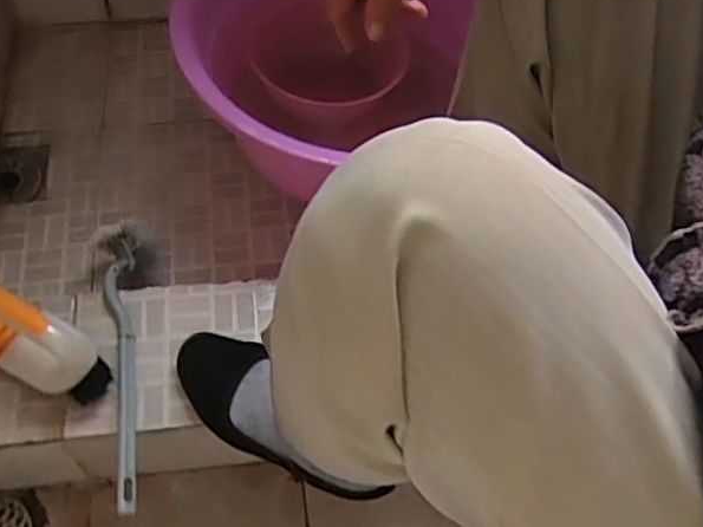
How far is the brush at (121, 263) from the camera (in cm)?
70.8
